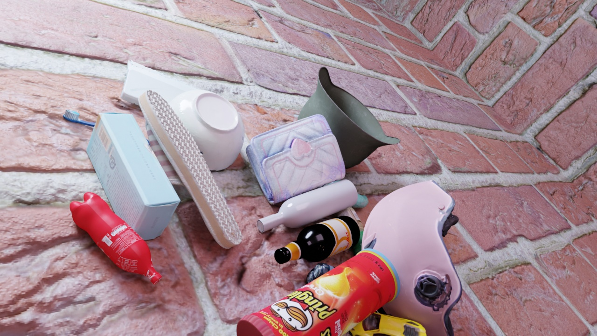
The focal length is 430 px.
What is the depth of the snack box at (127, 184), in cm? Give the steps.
Edges: (97, 118), (162, 232)
True span ~ 17.9 cm
Apparent span = sqrt((162 - 97)**2 + (232 - 118)**2) = 131 px
Depth = focal length * true span / apparent span = 430 * 17.9 / 131 = 58.8 cm
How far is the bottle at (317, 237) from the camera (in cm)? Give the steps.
Edges: (275, 260), (358, 224)
True span ~ 14.7 cm
Apparent span = sqrt((358 - 275)**2 + (260 - 224)**2) = 90 px
Depth = focal length * true span / apparent span = 430 * 14.7 / 90 = 70.2 cm
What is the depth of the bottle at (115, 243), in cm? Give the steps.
Edges: (72, 201), (155, 284)
True span ~ 14.1 cm
Apparent span = sqrt((155 - 72)**2 + (284 - 201)**2) = 117 px
Depth = focal length * true span / apparent span = 430 * 14.1 / 117 = 51.8 cm
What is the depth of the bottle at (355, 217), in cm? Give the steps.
Edges: (342, 210), (360, 250)
True span ~ 8.3 cm
Apparent span = sqrt((360 - 342)**2 + (250 - 210)**2) = 44 px
Depth = focal length * true span / apparent span = 430 * 8.3 / 44 = 81.1 cm
